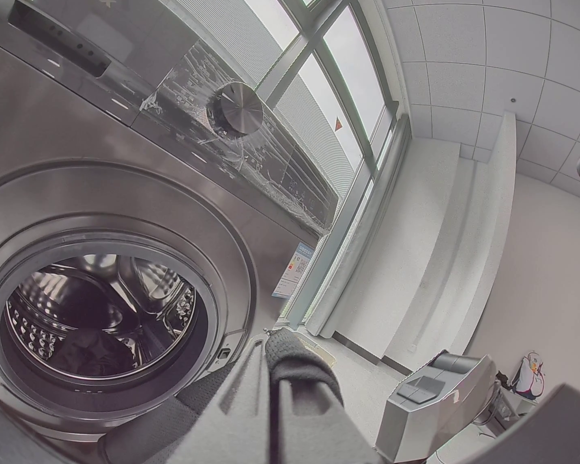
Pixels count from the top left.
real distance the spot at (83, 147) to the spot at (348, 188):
2.204 m
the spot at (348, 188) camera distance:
2.142 m
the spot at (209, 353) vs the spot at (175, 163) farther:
the spot at (209, 353)
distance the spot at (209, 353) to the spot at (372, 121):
2.483 m
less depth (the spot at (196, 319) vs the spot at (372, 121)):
the spot at (196, 319)
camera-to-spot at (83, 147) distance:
0.116 m
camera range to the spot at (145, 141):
0.153 m
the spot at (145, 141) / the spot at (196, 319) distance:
0.299 m
